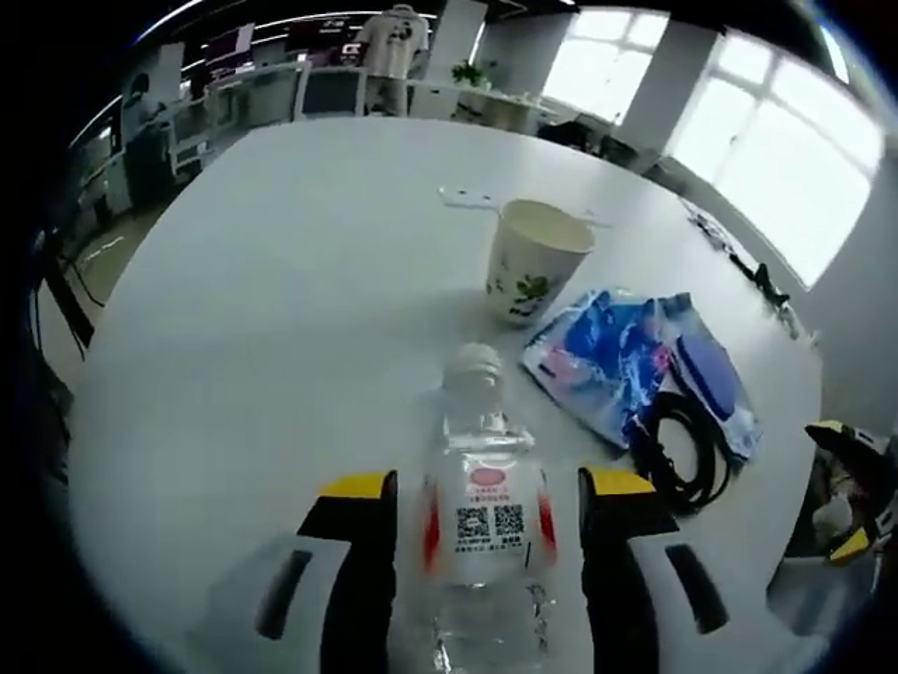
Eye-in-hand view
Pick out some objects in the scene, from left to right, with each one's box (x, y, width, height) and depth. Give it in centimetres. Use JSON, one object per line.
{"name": "white paper cup", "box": [485, 199, 110, 127], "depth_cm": 17.0}
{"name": "blue plastic packet", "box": [522, 291, 150, 157], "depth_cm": 20.5}
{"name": "black coiled cable", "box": [630, 392, 101, 122], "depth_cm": 17.0}

